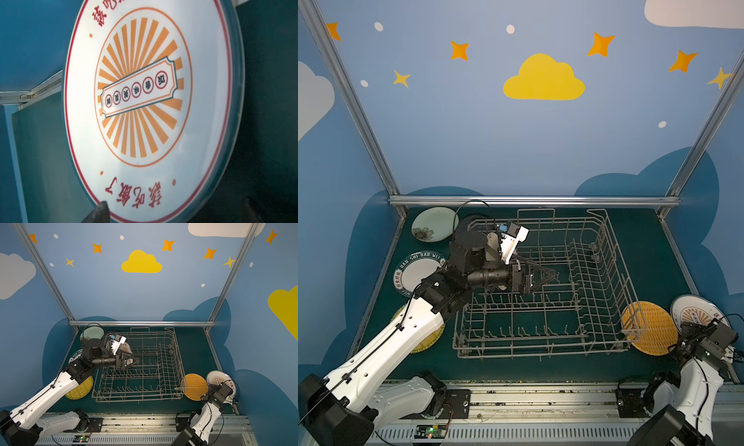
Query: Check whether the sunburst plate at (147, 92) lies right of the TCP. Return a boolean.
Result: False
Query: Estimate depth: the sunburst plate at (147, 92).
Result: Roughly 13.4 centimetres.
Query: How far should the fingers shift up or down, in the wrist frame, to be in line with the sunburst plate at (147, 92)?
Result: Up: 4.1 centimetres.
